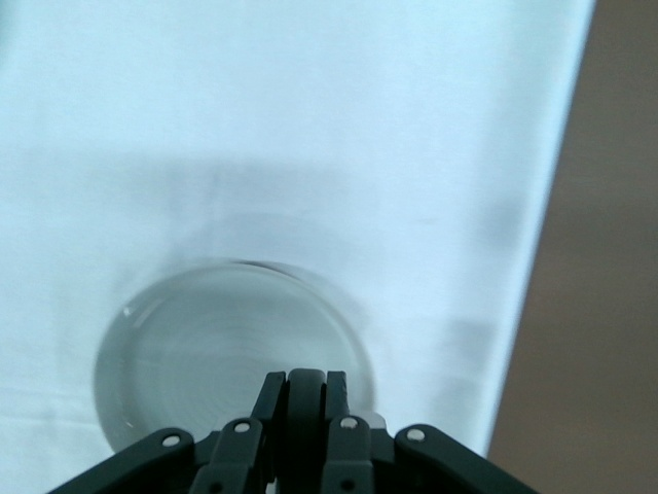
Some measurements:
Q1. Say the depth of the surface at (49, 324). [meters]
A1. Relative to the camera, the surface at (49, 324) sits at a depth of 0.271m.

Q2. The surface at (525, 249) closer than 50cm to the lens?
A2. yes

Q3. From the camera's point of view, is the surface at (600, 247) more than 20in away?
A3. no

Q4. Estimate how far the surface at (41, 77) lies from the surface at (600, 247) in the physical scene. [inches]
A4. Straight-line distance, the surface at (600, 247) to the surface at (41, 77): 14.4in.

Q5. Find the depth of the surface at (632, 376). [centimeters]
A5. In this image, the depth of the surface at (632, 376) is roughly 27.6cm.

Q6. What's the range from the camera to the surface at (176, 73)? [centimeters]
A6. The depth of the surface at (176, 73) is 23.7cm.

